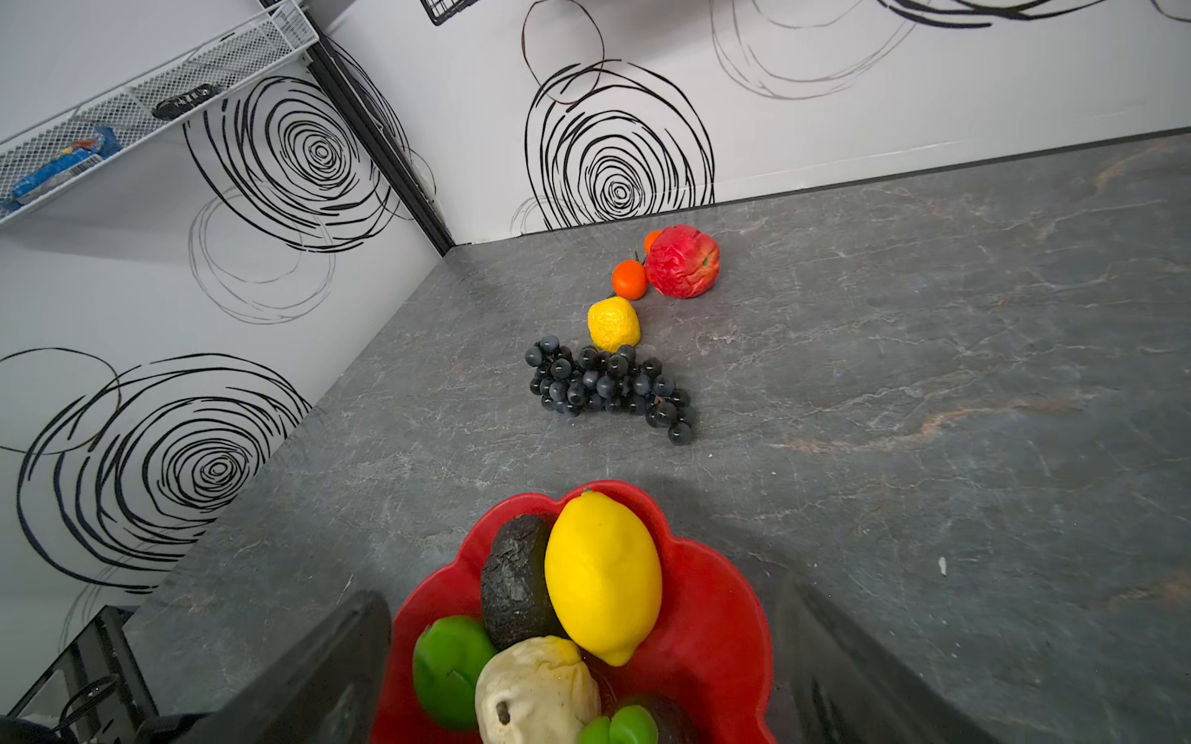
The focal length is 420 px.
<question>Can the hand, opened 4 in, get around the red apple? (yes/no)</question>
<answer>Yes</answer>
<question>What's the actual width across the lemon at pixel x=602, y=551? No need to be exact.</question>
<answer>3 in</answer>
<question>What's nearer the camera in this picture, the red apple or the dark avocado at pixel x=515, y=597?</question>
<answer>The dark avocado</answer>
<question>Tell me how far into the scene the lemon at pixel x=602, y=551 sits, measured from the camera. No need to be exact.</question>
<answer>9 in</answer>
